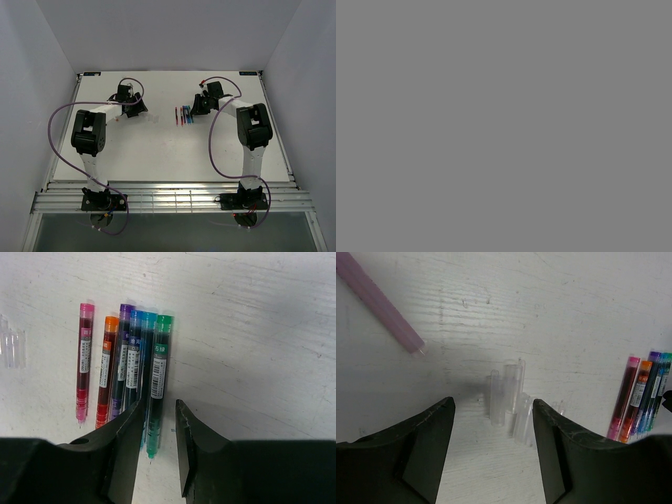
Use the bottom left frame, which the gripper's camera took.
Measured only along the gripper's pointing direction, how far away from the fingertips is the green pen @ [157, 373], in centimeters?
1.5

